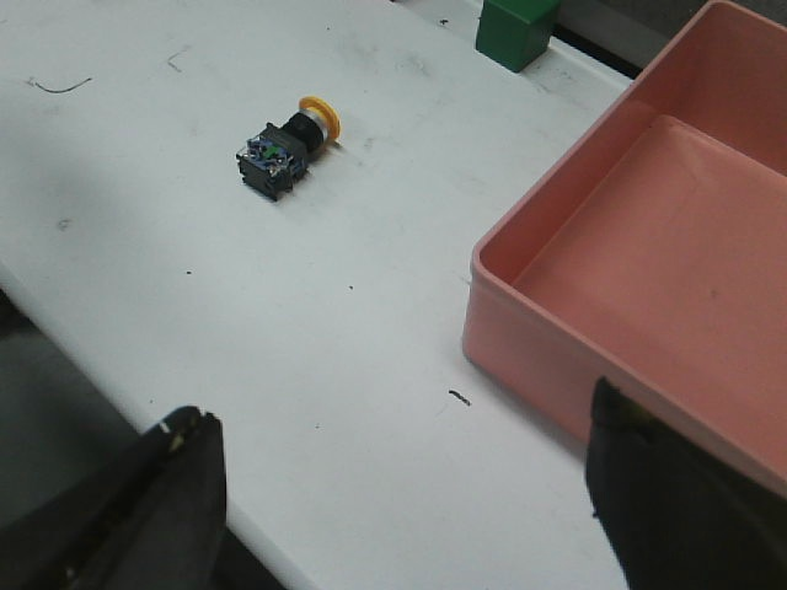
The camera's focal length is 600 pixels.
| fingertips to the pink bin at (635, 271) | 0.350 m |
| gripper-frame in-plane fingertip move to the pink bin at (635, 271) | right 0.165 m; down 0.071 m |
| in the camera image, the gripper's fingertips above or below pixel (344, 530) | above |
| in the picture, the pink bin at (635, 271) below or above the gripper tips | above |
